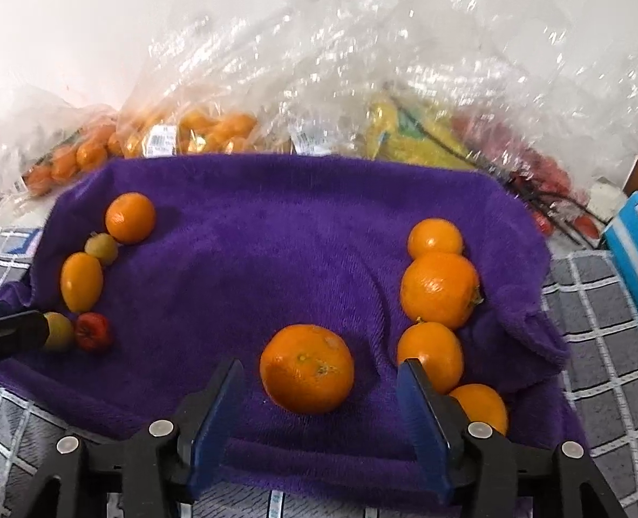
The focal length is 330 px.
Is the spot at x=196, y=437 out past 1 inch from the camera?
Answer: yes
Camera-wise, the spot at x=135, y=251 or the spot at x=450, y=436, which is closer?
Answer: the spot at x=450, y=436
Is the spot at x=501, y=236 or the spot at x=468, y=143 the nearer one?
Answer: the spot at x=501, y=236
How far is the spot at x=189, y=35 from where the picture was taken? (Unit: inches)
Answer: about 9.9 inches
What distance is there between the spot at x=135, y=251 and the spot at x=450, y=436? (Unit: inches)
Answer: about 9.2 inches
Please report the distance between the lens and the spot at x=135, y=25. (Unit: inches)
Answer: about 11.0 inches
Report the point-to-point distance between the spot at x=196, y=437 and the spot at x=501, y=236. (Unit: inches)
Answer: about 7.9 inches
